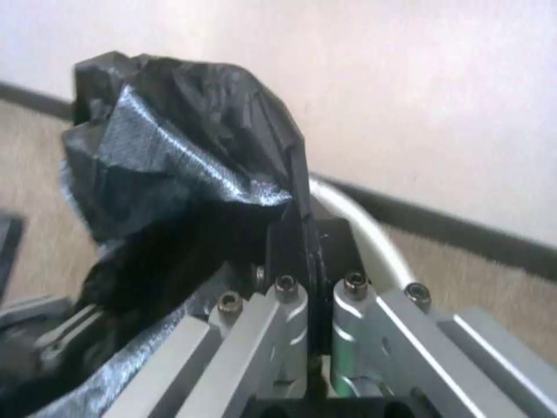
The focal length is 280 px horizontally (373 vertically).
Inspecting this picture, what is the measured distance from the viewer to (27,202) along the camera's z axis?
0.636 m

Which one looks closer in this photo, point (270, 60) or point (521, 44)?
point (521, 44)

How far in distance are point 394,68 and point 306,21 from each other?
13.5 cm

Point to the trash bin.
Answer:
[360,226]

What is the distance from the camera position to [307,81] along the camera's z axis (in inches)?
18.12

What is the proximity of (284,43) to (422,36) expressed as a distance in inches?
7.66

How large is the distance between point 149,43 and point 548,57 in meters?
0.601

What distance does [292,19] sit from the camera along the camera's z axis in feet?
1.336

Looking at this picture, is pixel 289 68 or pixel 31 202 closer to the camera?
pixel 289 68

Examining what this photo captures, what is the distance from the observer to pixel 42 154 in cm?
70.6

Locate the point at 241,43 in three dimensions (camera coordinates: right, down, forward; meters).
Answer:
(-0.061, -0.204, 0.460)

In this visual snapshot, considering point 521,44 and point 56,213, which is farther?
point 56,213

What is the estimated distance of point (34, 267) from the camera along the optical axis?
1.832 ft

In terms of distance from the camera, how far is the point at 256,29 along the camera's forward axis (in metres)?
0.436

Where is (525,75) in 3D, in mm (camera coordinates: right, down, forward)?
(305, -123, 341)

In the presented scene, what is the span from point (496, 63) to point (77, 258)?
0.746 m

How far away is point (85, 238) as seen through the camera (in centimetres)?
58.6

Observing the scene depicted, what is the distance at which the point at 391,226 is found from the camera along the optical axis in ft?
1.850
